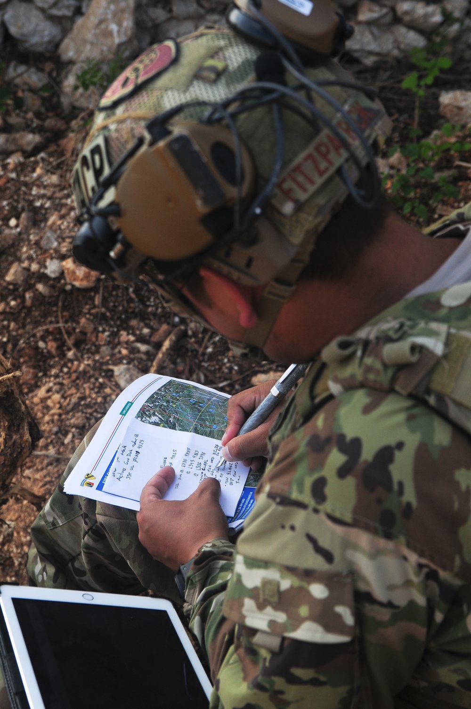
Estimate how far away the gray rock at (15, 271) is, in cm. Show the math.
Opposite edges: (18, 262), (6, 282)
Actual size ~ 11.2 cm
Size in the image = sqrt((18 - 6)**2 + (282 - 262)**2) = 23 px
Focal length ~ 590 px
Distance = focal length * actual size / size in the image = 590 * 11.2 / 23 = 287.3 cm
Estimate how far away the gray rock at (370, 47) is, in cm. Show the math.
Opposite edges: (345, 49), (399, 49)
Actual size ~ 29.2 cm
Size in the image = 399 - 345 = 54 px
Distance = focal length * actual size / size in the image = 590 * 29.2 / 54 = 319.0 cm
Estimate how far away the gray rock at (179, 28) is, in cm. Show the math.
Opposite edges: (156, 30), (197, 25)
Actual size ~ 22.8 cm
Size in the image = sqrt((197 - 156)**2 + (30 - 25)**2) = 41 px
Distance = focal length * actual size / size in the image = 590 * 22.8 / 41 = 328.1 cm
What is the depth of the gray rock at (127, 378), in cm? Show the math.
Opposite edges: (118, 384), (142, 372)
Actual size ~ 12.0 cm
Size in the image = sqrt((142 - 118)**2 + (384 - 372)**2) = 27 px
Distance = focal length * actual size / size in the image = 590 * 12.0 / 27 = 262.2 cm
